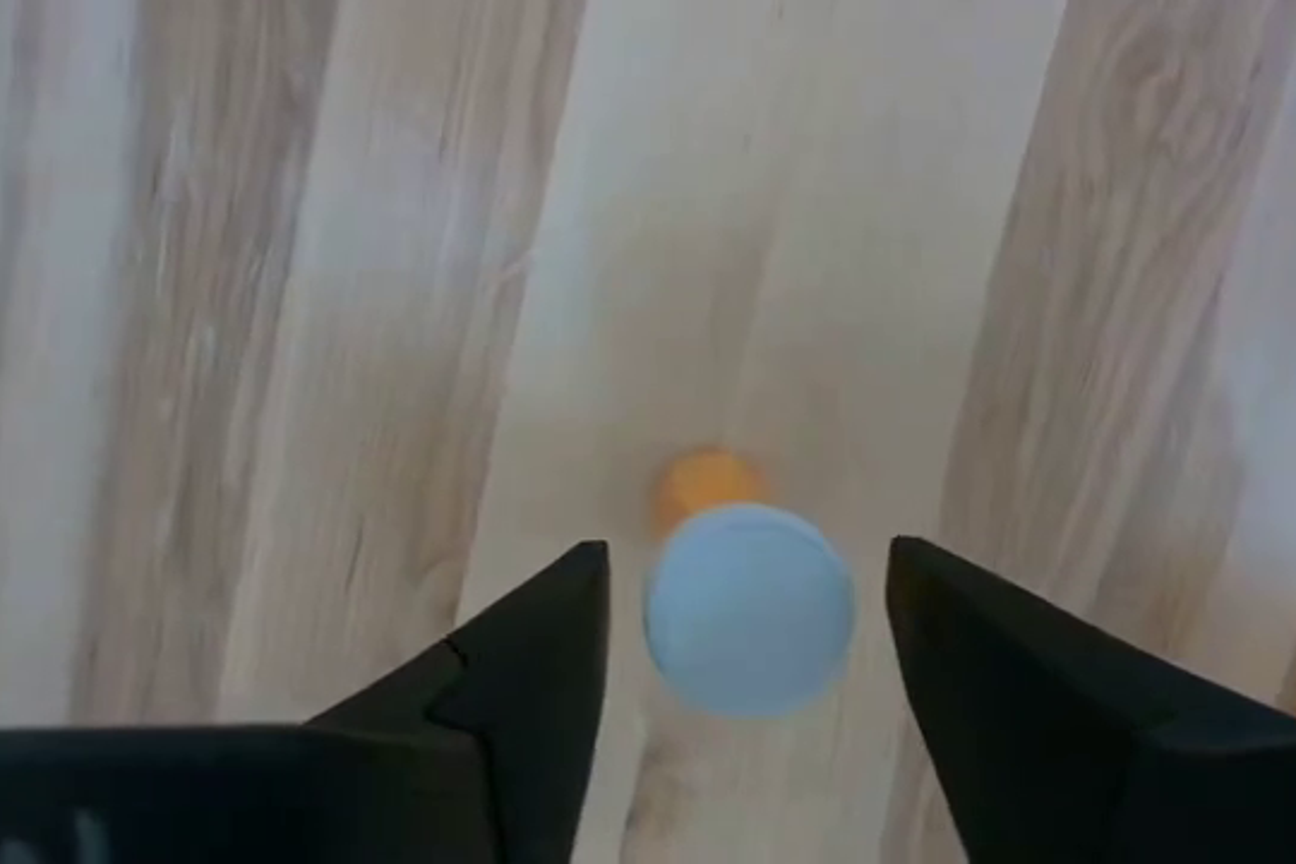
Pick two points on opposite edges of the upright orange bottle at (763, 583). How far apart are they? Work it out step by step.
True size ~ 2.5 cm
Edge pixels: (649, 583), (853, 583)
Apparent size = 853 - 649 = 204 px
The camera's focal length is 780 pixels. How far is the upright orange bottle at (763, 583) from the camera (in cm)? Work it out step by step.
Depth = focal length * true size / apparent size = 780 * 2.5 / 204 = 9.6 cm
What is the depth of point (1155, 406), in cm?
15.9
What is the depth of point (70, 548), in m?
0.15
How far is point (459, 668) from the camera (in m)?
0.07
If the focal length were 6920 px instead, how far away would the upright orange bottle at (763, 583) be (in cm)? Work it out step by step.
Depth = focal length * true size / apparent size = 6920 * 2.5 / 204 = 84.8 cm
